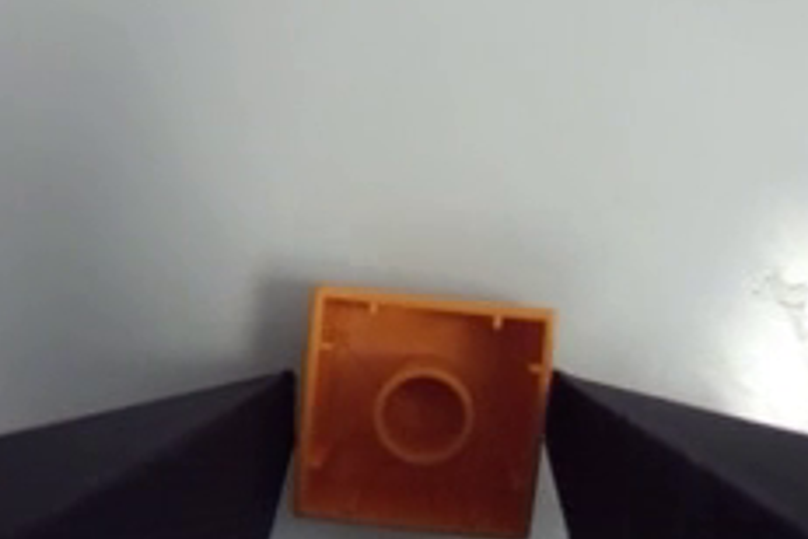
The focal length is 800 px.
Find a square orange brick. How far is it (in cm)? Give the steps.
Pixel: (428, 365)
Edges: (301, 399), (541, 426)
Apparent size = √((541 − 301)² + (426 − 399)²) = 242 px
True size ≈ 4.1 cm
Depth = focal length × true size / apparent size = 800 × 4.1 / 242 = 13.6 cm
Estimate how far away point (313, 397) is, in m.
0.130
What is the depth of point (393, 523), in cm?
13.0
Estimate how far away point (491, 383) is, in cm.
13.1
